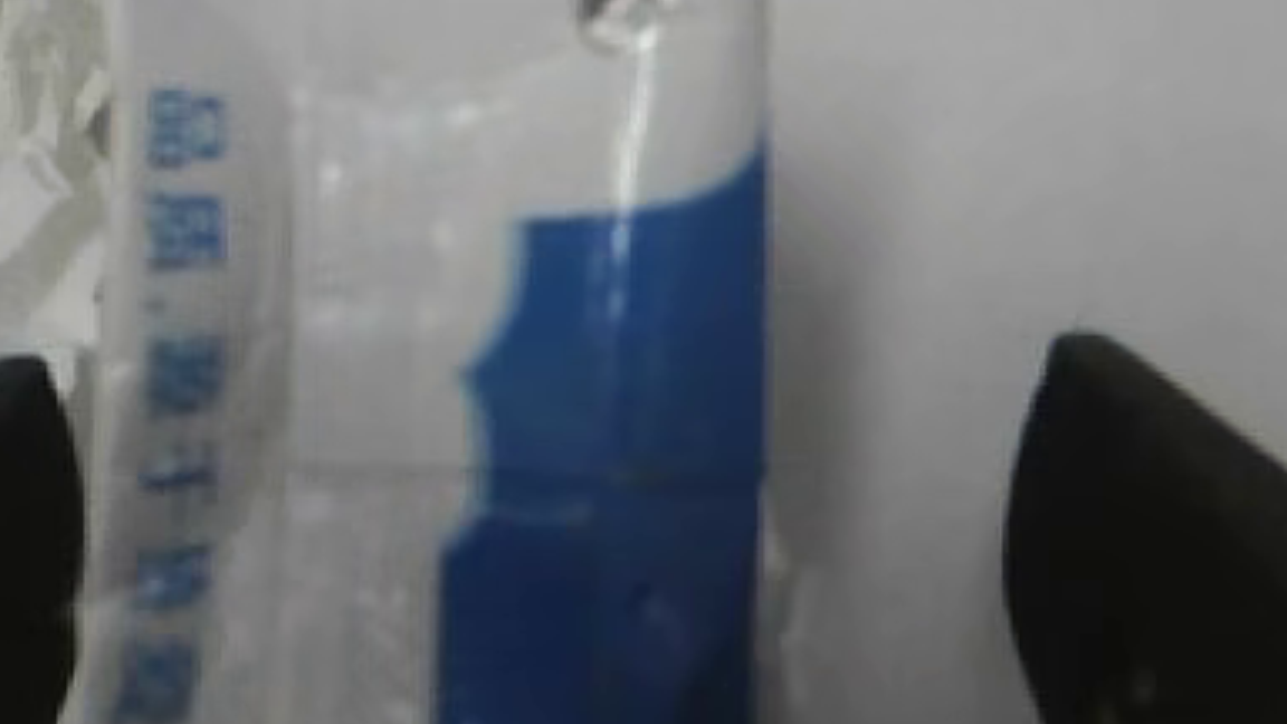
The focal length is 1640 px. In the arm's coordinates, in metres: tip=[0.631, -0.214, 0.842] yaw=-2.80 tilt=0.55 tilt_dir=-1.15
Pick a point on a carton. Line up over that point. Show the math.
Carton: pixel (447, 444)
Going straight down, the gripper lands at: (557, 488)
Error right in the picture ~ -0.003 m
Error up in the picture ~ 0.006 m
Picture right, in the arm's axes = (cos(yaw), sin(yaw)) = (cos(-2.80), sin(-2.80)) = (-0.942, -0.335)
Picture up, in the arm's axes = (-sin(yaw), cos(yaw)) = (0.335, -0.942)
Move = error right * picture right + error up * picture up = -0.003 * (-0.942, -0.335) + 0.006 * (0.335, -0.942) = (0.005, -0.005) m
Target = tip + move = (0.631, -0.214) + (0.005, -0.005) = (0.636, -0.219) m
Length of the move = sqrt(0.005**2 + (-0.005)**2) = 0.007 m
Lined up to begin with (within 0.02 m)? 0.007 < 0.02, so yes
